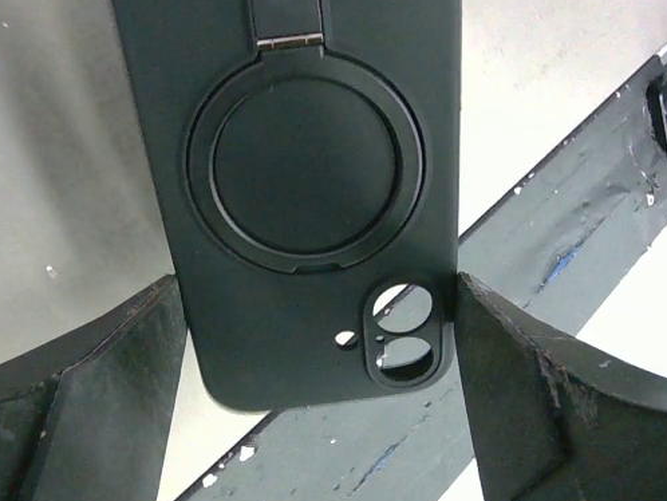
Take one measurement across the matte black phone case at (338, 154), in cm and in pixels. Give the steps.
Physical size ≈ 7.3 cm
Edges: (149, 154), (457, 154)
Size in the image = 457 - 149 = 308 px
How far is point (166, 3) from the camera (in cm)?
10.8
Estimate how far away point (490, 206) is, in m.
0.270
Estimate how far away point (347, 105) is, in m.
0.120
